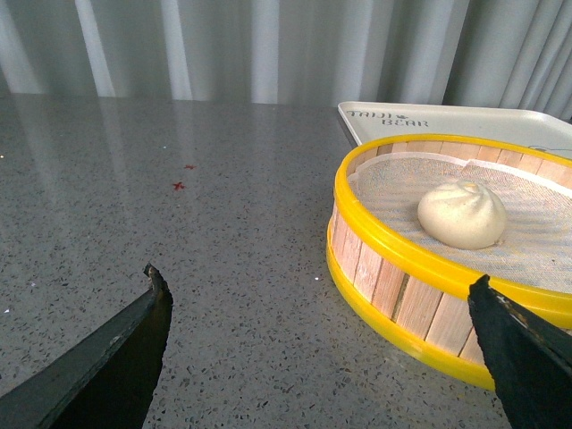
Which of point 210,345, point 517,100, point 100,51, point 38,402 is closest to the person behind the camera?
point 38,402

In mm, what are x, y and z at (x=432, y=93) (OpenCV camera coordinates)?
(275, -237, 666)

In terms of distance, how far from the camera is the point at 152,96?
0.672 metres

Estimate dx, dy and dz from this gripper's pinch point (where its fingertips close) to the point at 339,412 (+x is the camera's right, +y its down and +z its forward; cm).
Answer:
(1.8, 7.5, 7.5)

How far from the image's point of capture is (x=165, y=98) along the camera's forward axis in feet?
2.171

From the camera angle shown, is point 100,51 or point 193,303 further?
point 100,51

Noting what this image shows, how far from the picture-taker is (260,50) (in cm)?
61.8

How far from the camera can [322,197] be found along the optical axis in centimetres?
36.2

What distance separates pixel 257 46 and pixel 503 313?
24.77 inches

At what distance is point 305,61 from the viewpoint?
2.123 feet

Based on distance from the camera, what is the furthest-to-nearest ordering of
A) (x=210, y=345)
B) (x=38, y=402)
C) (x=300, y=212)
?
1. (x=300, y=212)
2. (x=210, y=345)
3. (x=38, y=402)

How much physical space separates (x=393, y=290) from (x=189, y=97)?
0.582 m

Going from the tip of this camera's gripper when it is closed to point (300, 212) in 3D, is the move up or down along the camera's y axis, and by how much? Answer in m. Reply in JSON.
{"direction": "up", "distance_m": 0.028}

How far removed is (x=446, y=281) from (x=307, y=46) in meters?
0.574

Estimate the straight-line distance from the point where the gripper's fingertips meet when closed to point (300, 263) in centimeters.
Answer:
17.1

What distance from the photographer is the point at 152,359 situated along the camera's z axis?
0.284ft

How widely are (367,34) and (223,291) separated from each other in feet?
1.770

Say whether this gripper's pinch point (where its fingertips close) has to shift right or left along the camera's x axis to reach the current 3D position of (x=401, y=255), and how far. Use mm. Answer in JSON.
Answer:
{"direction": "right", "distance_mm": 52}

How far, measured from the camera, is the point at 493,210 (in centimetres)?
24.1

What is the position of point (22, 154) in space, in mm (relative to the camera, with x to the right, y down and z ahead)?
(-316, -79, 424)

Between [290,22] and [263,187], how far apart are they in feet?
1.220

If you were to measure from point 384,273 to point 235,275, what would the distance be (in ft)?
0.357

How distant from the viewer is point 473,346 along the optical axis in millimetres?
179

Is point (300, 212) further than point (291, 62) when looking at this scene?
No

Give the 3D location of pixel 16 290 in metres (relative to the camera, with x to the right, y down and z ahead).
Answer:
(-0.179, 0.047, 0.235)

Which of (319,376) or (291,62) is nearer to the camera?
(319,376)

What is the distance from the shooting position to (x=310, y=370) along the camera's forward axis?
196 mm
